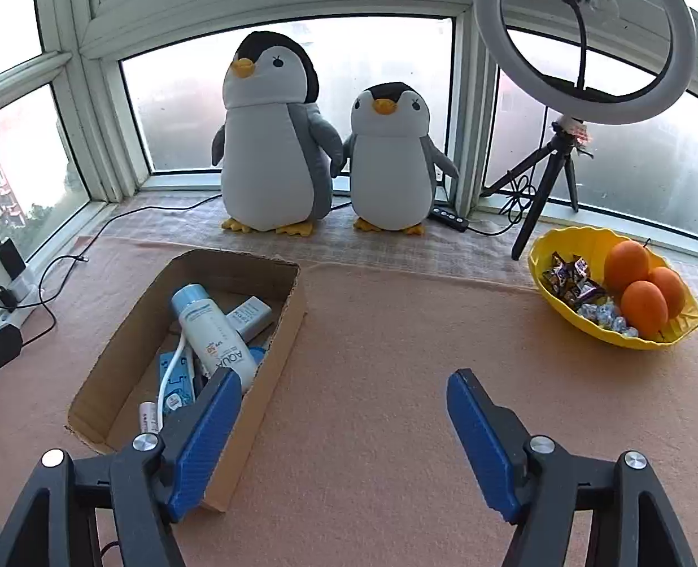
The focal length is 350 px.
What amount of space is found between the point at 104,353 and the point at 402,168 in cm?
41.7

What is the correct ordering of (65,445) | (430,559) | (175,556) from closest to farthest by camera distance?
(175,556) → (430,559) → (65,445)

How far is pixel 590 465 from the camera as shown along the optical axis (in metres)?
0.065

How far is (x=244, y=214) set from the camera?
50.7 cm

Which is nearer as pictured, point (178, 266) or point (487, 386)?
point (487, 386)

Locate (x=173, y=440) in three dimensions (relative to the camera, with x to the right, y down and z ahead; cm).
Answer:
(-4.5, 4.0, 7.4)

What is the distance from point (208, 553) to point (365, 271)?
367mm

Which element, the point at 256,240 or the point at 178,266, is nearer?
the point at 178,266

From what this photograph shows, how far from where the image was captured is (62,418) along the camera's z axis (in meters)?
0.288

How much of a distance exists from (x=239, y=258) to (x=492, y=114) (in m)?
0.419

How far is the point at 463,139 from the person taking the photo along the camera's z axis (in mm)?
463

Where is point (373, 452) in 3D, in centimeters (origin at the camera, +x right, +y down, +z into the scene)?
(2.2, 14.8, 28.2)

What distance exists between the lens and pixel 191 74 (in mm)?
504

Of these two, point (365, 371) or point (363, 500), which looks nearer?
point (363, 500)

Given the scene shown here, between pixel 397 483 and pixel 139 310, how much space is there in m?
0.316

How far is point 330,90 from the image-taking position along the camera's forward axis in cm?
48.9

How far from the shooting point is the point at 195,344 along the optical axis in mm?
317

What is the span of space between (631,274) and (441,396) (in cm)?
31.4

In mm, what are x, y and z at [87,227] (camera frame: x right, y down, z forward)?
(-550, -117, 578)

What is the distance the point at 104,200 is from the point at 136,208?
113 mm

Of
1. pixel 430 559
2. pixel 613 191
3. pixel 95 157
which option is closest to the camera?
pixel 430 559

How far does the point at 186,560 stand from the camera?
201 mm

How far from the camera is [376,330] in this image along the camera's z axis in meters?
0.380
